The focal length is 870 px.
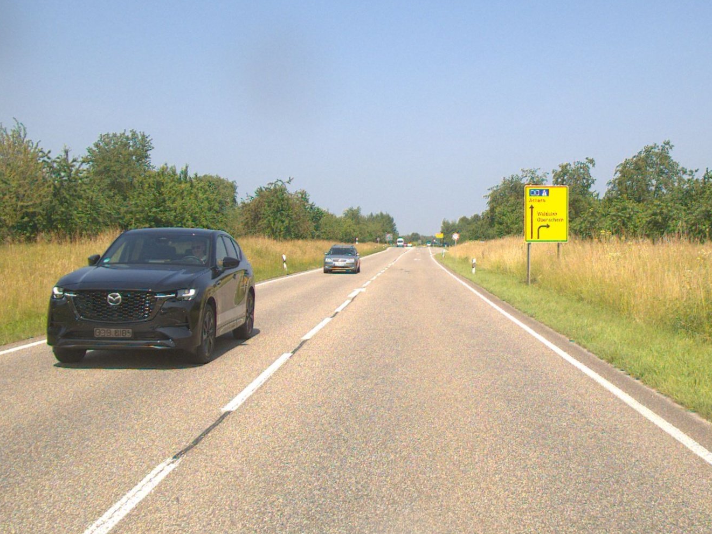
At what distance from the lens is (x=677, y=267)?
19.3m

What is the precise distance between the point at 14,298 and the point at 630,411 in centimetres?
1392

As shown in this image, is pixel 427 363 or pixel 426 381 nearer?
pixel 426 381

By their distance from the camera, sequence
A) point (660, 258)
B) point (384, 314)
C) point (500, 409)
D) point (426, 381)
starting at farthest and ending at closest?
point (660, 258) > point (384, 314) > point (426, 381) > point (500, 409)

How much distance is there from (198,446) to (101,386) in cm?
322

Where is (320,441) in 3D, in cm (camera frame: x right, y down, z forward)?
(-27, 131, 695)

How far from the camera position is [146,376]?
10257mm

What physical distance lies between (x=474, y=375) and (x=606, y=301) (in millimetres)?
11696

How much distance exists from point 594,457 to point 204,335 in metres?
6.49

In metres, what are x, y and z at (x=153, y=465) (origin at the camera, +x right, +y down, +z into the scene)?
(-1.40, 1.31, 6.22)

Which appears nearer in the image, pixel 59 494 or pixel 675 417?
pixel 59 494

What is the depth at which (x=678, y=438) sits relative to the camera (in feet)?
23.1

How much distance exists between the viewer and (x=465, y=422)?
25.1 feet

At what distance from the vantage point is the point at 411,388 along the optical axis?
372 inches

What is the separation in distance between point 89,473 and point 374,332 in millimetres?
9515

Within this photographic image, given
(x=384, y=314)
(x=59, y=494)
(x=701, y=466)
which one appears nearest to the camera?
(x=59, y=494)

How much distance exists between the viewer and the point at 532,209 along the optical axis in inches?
1325

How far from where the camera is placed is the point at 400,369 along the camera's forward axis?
35.6ft

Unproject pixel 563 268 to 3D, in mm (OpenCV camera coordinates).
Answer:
(6314, 42, 26087)

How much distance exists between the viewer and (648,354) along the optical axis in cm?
1113

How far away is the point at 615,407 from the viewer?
836 cm

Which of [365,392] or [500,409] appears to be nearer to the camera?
[500,409]

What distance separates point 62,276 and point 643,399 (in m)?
18.1
